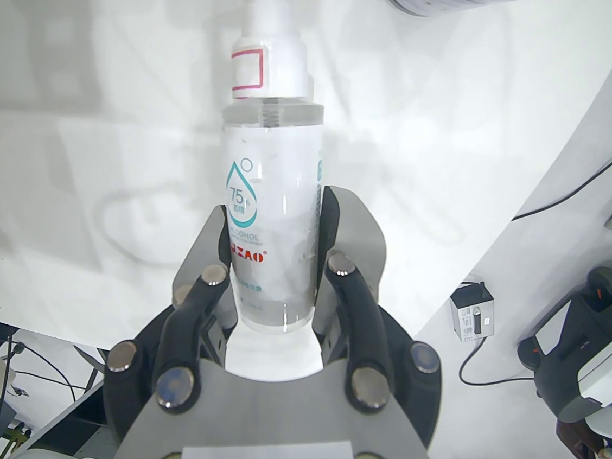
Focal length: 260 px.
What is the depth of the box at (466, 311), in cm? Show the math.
Actual size ≈ 14.1 cm
Endpoints: (452, 314), (493, 308)
Size in pixels = sqrt((493 - 452)^2 + (314 - 308)^2) = 41 px
Depth = focal length * actual size / size in pixels = 260 * 14.1 / 41 = 89.4 cm
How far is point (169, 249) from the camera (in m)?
0.191
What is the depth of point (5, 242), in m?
0.201
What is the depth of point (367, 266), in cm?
8.7
